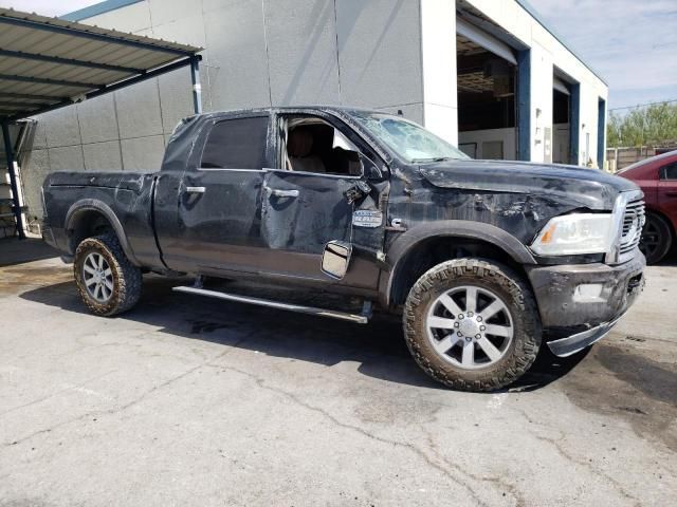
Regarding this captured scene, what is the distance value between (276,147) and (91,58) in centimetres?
659

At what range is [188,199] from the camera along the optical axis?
16.6ft

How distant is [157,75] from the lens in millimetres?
10641

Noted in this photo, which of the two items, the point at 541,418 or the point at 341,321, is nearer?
the point at 541,418

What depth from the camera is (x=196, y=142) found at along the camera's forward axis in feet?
17.0

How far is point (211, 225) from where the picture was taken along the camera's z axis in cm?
492

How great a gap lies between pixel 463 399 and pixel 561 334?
831 millimetres

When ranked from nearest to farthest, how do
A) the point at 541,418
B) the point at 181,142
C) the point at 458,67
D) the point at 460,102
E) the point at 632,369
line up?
1. the point at 541,418
2. the point at 632,369
3. the point at 181,142
4. the point at 458,67
5. the point at 460,102

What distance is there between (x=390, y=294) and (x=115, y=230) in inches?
125

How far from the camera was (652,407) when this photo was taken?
3.51m

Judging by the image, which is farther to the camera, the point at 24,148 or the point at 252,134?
the point at 24,148

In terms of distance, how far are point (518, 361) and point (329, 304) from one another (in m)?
2.67

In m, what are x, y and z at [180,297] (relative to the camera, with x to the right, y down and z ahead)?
(-1.97, 0.55, 6.88)

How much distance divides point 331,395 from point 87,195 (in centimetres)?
371

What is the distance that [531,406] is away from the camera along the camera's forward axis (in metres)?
3.59

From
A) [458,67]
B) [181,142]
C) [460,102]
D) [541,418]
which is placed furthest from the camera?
[460,102]

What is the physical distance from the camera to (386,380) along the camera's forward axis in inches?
161

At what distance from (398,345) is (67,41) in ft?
23.7

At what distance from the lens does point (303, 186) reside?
4.41 meters

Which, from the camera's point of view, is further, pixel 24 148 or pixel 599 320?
pixel 24 148

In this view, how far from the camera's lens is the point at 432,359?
3.86 m

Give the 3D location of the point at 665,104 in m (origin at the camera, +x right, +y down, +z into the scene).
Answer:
(33.40, -15.27, 56.28)

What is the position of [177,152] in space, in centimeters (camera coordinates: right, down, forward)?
(-155, -97, 529)
